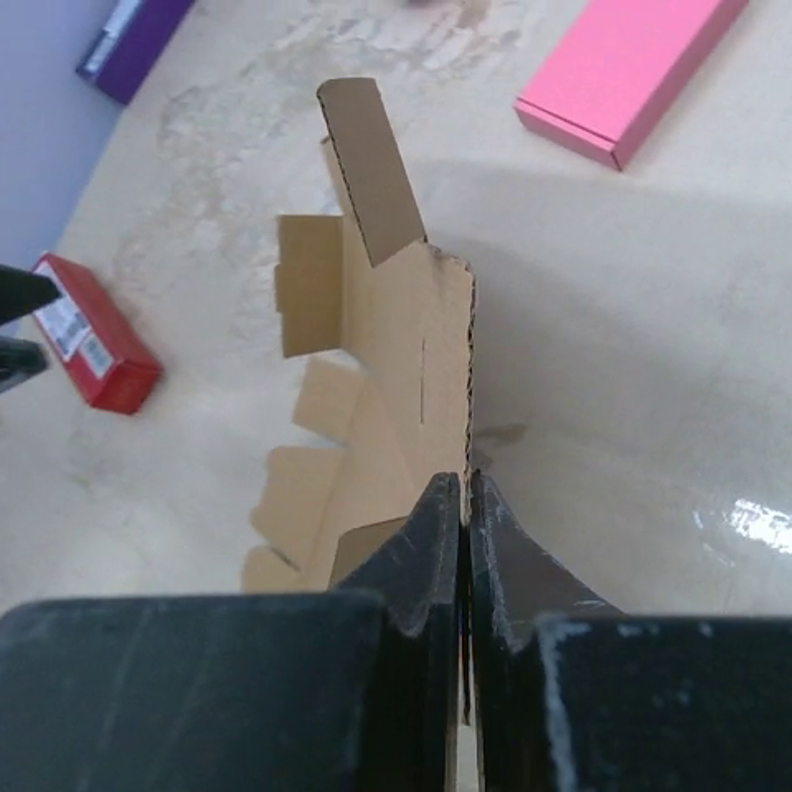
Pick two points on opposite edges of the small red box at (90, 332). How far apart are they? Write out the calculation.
Actual size ≈ 6.3 cm
Opposite edges: (59, 356), (120, 311)
Apparent size = √((120 - 59)² + (356 - 311)²) = 76 px
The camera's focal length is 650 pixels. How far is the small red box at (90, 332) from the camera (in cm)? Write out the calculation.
Distance = focal length × actual size / apparent size = 650 × 6.3 / 76 = 53.9 cm
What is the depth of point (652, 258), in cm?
36.9
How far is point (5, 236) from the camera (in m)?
0.66
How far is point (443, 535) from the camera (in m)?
0.10
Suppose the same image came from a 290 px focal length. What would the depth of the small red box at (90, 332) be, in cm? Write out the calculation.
Distance = focal length × actual size / apparent size = 290 × 6.3 / 76 = 24.0 cm
